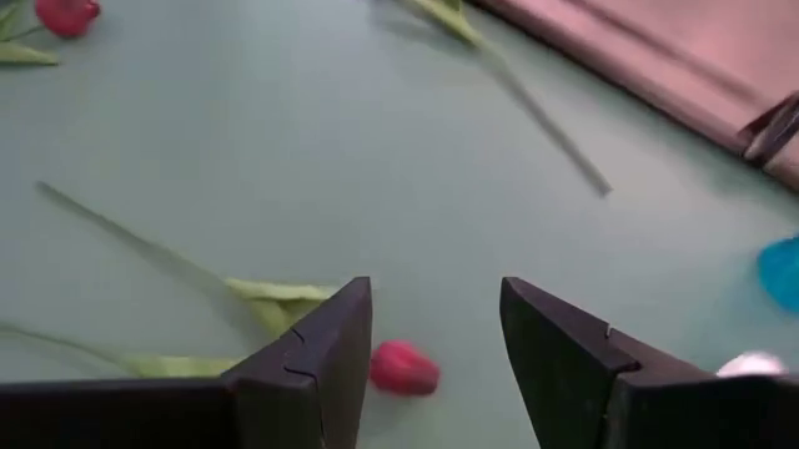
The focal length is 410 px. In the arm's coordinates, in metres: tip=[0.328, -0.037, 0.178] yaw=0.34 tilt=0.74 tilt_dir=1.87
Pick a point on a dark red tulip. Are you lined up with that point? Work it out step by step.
Dark red tulip: pixel (402, 367)
Where the gripper would land, going straight down: (416, 349)
Gap right in the image ≈ -0.009 m
Gap up in the image ≈ -0.012 m
Image right, in the arm's axes = (cos(yaw), sin(yaw)) = (cos(0.34), sin(0.34)) = (0.943, 0.333)
Image up, in the arm's axes = (-sin(yaw), cos(yaw)) = (-0.333, 0.943)
Move = gap right × image right + gap up × image up = -0.009 × (0.943, 0.333) + (-0.012) × (-0.333, 0.943) = (-0.004, -0.014) m
Goal = tip + move = (0.328, -0.037) + (-0.004, -0.014) = (0.324, -0.051) m
Length of the move = √((-0.004)² + (-0.014)²) = 0.015 m
Lined up (within 0.02 m)? 0.015 < 0.02, so yes
